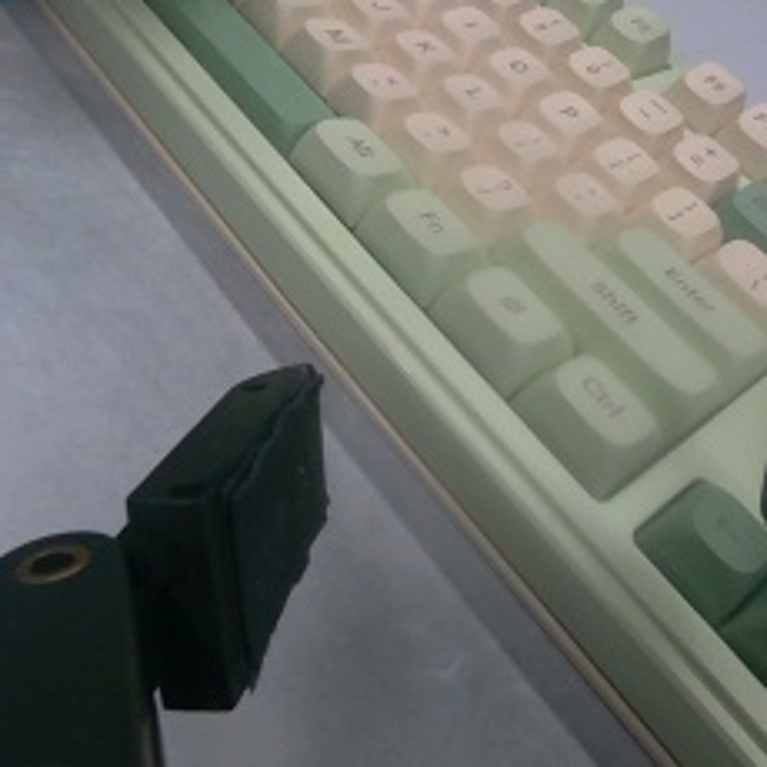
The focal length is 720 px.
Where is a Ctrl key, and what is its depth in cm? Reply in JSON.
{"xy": [581, 408], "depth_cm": 12.0}
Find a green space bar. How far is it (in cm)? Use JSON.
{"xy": [261, 85], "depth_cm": 14.8}
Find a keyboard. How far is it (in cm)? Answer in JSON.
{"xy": [555, 235], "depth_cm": 14.2}
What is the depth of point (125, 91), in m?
0.162
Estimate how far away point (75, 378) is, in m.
0.126
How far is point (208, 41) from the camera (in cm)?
15.4
